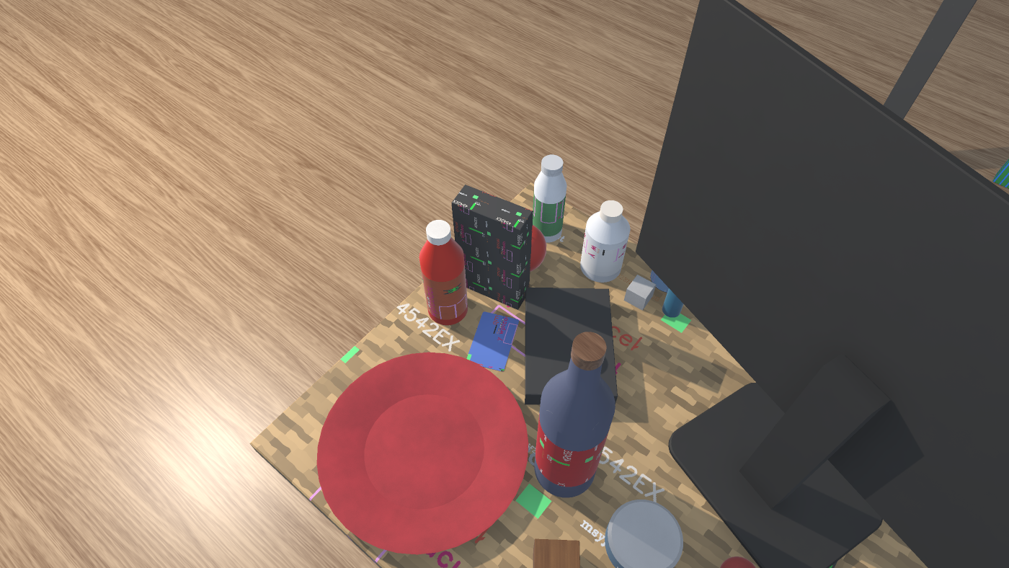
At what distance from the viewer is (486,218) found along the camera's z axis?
2.794 ft

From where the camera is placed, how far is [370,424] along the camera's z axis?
2.882ft

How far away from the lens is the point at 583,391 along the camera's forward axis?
643 millimetres

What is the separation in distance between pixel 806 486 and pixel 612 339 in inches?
11.52

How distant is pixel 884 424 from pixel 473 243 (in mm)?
514

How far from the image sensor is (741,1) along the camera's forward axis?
2604mm

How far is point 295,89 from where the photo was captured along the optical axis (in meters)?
2.310

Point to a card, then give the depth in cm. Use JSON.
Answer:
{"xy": [493, 341], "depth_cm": 95.4}

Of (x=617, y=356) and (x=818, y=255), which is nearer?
(x=818, y=255)

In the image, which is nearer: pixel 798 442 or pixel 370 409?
pixel 798 442

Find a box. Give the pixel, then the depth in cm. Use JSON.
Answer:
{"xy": [558, 331], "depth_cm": 92.8}

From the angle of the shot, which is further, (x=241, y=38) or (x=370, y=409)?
(x=241, y=38)

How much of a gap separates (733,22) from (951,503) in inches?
17.78

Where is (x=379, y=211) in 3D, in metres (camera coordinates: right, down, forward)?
(-0.365, -0.211, 1.997)

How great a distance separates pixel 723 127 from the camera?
0.632 metres

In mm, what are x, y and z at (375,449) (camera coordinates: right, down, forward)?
(-163, 208, 860)

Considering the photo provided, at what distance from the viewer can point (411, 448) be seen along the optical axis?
0.861m

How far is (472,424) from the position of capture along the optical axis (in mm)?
879

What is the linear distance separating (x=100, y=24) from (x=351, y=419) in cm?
237.6
